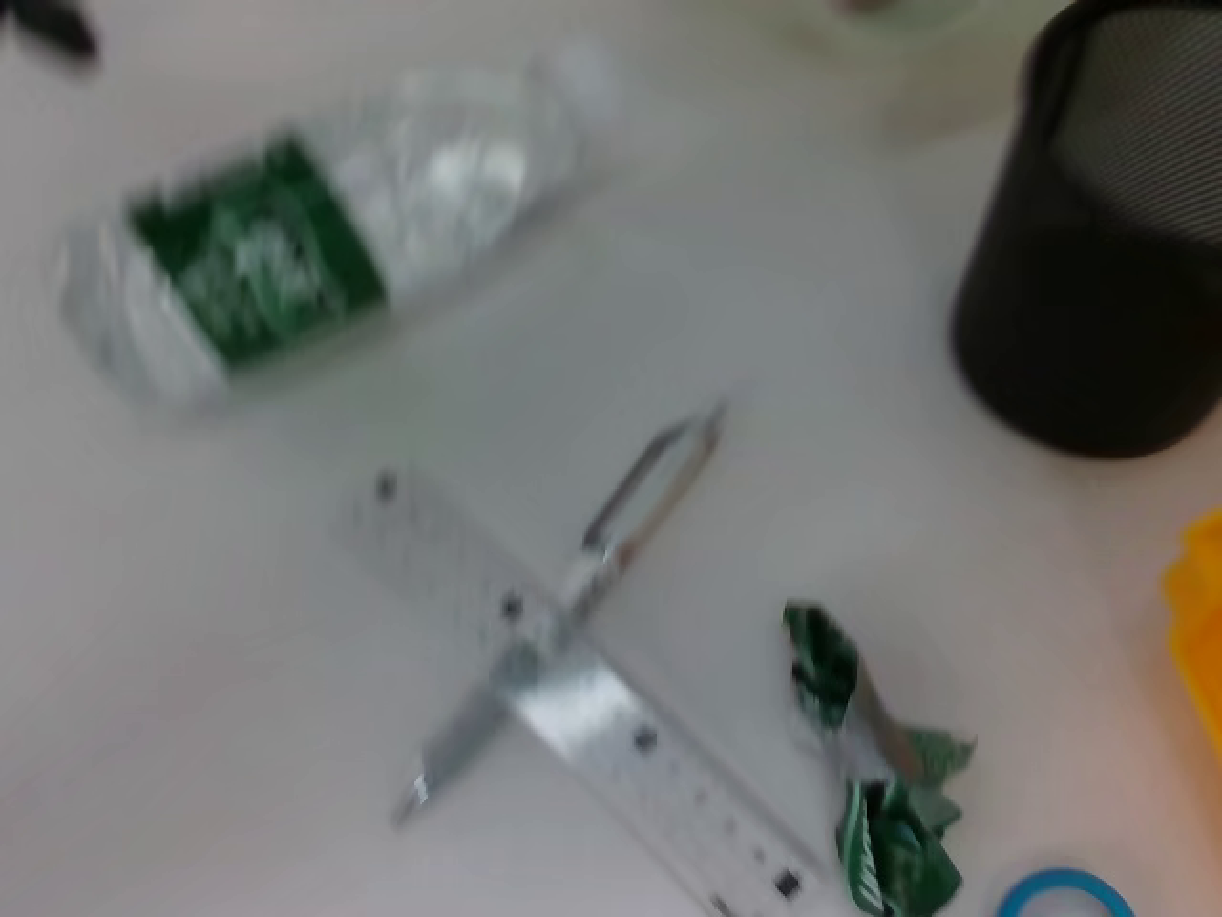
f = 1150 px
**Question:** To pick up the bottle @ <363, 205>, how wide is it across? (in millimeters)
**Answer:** 59 mm

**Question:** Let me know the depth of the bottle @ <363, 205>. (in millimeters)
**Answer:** 334 mm

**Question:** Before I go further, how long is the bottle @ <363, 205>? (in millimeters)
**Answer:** 158 mm

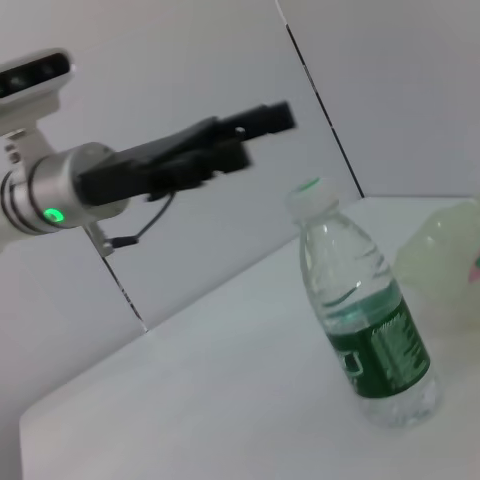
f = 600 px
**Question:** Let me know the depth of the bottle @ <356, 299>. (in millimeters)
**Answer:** 400 mm

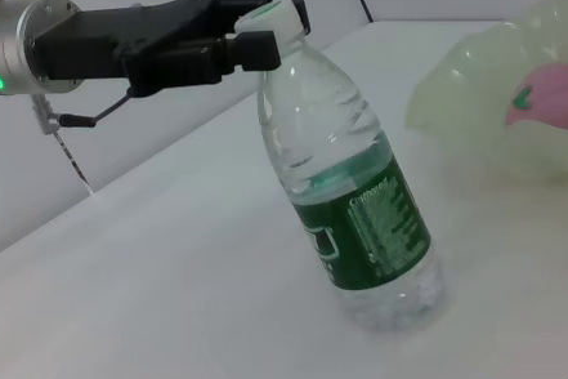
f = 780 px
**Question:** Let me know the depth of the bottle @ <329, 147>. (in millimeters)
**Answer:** 390 mm

